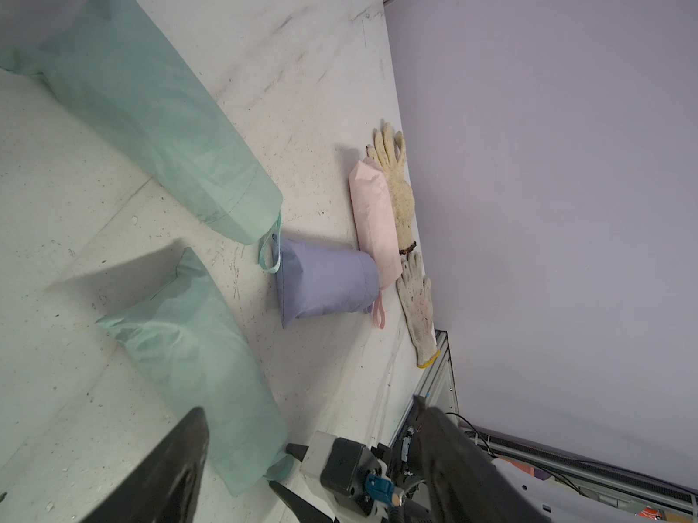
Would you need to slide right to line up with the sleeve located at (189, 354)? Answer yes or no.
no
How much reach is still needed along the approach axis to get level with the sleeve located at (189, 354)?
About 0.087 metres, forward only.
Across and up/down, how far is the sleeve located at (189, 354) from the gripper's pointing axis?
It's 0.088 metres to the left and 0.055 metres down in the gripper's frame.
